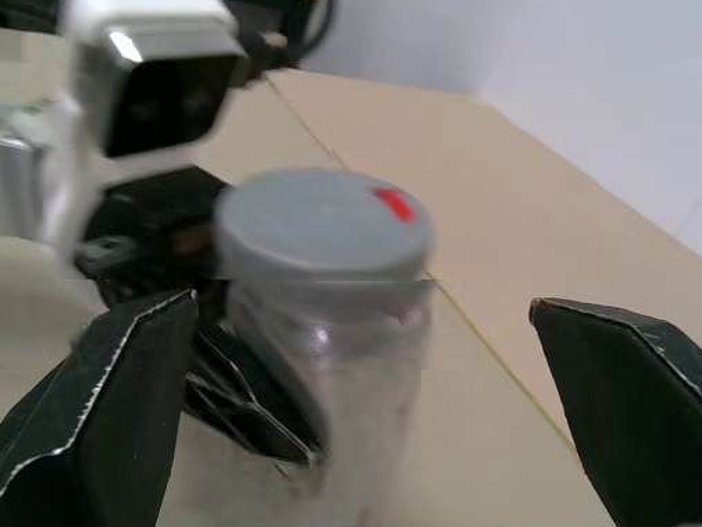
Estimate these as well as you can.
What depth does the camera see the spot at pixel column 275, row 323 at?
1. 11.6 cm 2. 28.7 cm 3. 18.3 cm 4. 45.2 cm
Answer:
1.
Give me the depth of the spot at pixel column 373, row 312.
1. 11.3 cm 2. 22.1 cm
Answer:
1.
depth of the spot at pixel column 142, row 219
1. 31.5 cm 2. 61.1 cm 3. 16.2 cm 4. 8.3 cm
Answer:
3.
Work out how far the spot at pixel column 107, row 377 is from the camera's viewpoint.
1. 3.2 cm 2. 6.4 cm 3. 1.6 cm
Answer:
2.
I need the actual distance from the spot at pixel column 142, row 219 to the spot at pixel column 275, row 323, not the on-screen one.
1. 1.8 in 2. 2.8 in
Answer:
2.
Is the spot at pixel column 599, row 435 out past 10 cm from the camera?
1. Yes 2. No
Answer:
2.
